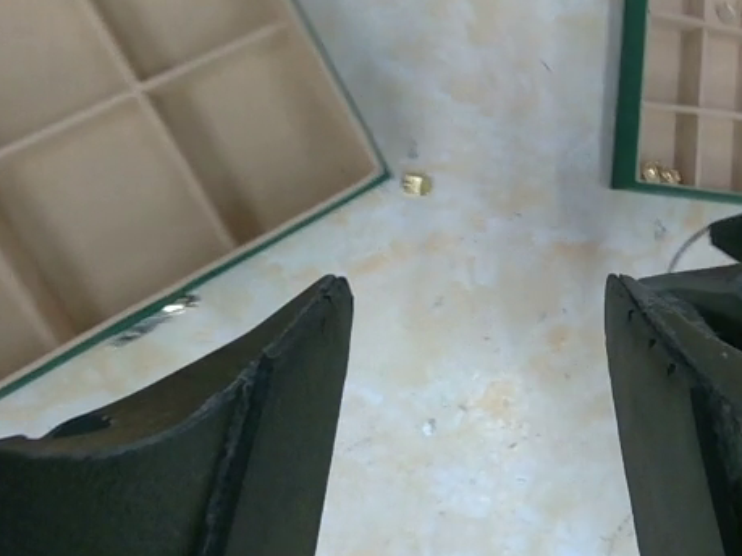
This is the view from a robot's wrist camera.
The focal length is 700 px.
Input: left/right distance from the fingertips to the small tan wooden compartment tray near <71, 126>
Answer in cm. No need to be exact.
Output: 17 cm left
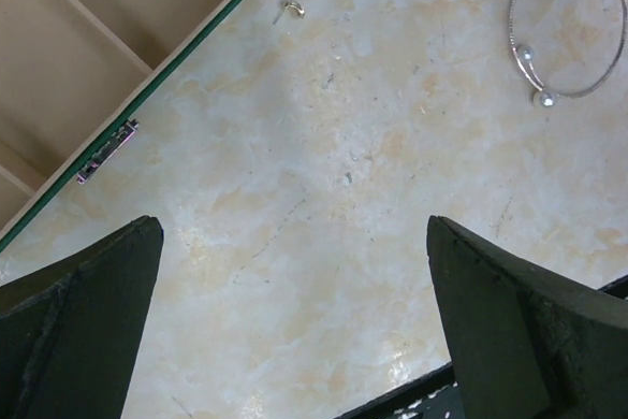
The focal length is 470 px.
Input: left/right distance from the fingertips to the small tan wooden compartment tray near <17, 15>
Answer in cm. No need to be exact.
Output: 14 cm left
